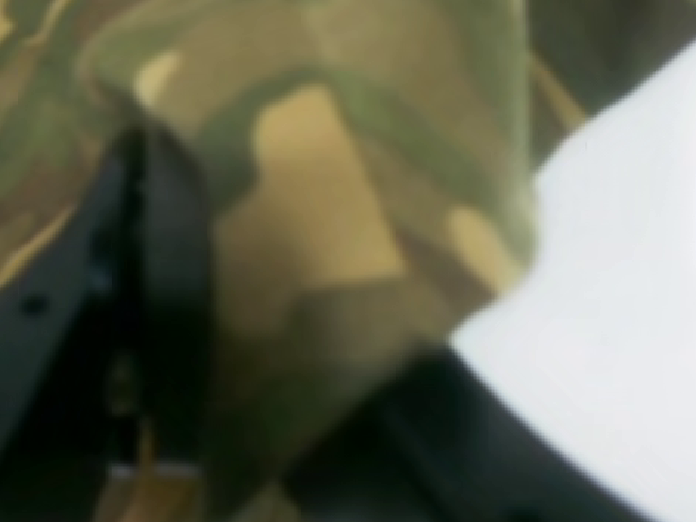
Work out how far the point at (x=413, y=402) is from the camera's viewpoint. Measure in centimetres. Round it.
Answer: ~8 centimetres.
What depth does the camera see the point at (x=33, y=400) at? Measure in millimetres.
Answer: ~69 millimetres.
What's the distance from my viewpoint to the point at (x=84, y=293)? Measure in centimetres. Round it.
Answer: ~8 centimetres.
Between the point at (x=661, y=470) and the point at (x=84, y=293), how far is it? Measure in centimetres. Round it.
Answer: ~12 centimetres.
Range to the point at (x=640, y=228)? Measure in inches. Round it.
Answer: ~7 inches.
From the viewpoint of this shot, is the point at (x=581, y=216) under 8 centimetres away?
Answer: No.
